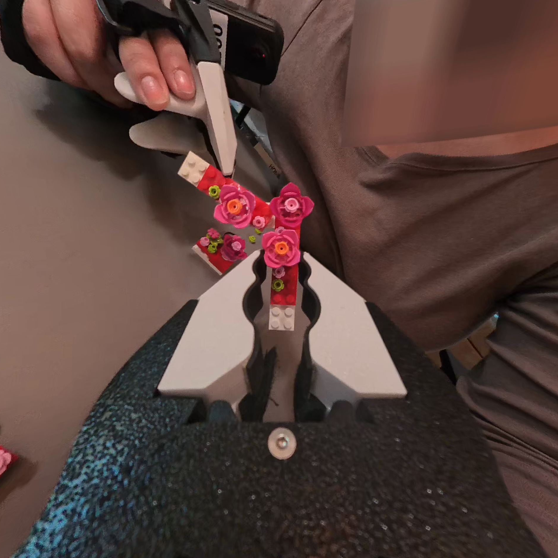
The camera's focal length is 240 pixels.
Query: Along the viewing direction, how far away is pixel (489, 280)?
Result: 24.7 centimeters
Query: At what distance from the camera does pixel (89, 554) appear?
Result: 3.7 centimeters
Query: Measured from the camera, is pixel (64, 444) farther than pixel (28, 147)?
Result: nope
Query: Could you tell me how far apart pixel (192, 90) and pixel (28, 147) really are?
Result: 11.2 centimeters
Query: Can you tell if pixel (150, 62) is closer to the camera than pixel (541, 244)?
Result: yep
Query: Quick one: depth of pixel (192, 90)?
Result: 13.6 centimeters
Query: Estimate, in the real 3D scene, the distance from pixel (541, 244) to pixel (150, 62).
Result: 33.1 centimeters
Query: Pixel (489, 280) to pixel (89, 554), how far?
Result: 32.7 centimeters
